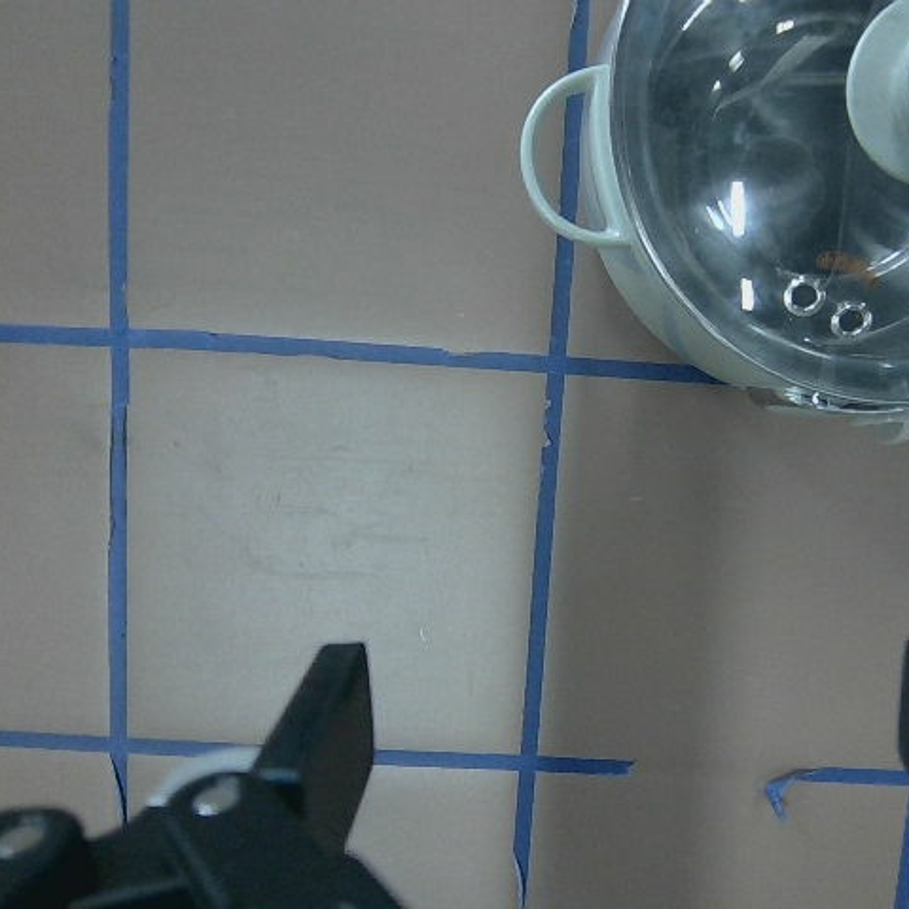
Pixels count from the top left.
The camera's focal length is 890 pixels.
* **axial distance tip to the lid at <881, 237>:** 31.2 cm
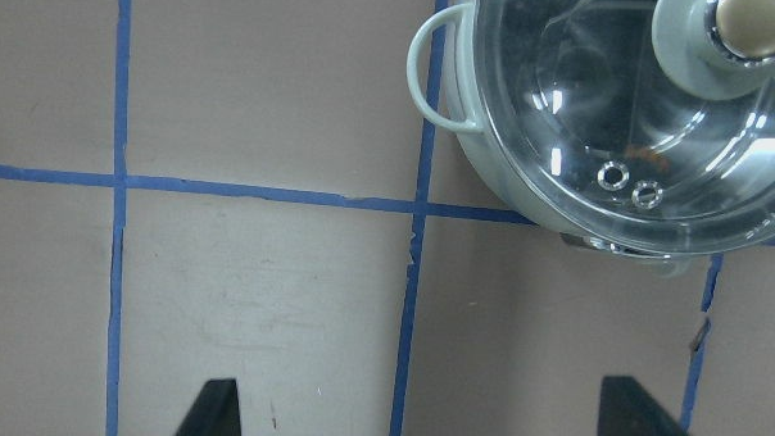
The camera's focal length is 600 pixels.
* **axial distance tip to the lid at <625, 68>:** 27.7 cm
